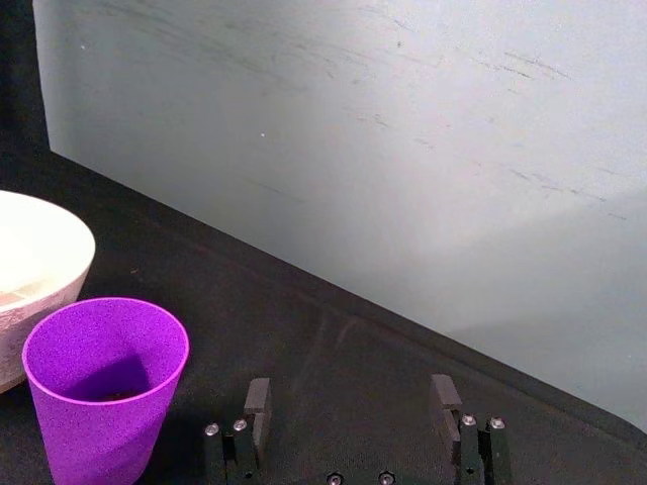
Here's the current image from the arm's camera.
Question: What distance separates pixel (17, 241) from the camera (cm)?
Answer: I'd estimate 26.1 centimeters.

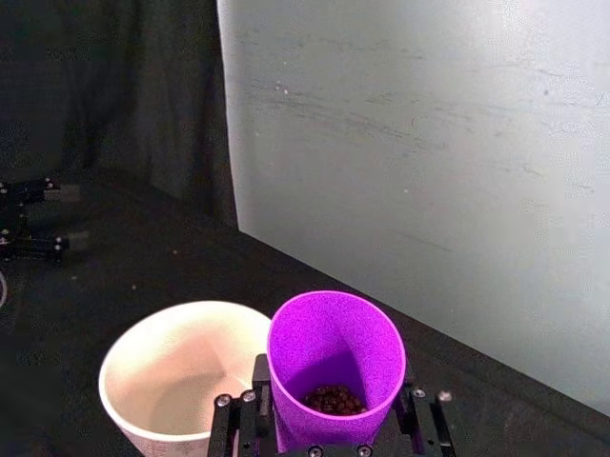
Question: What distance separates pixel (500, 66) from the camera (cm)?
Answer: I'd estimate 57.0 centimeters.

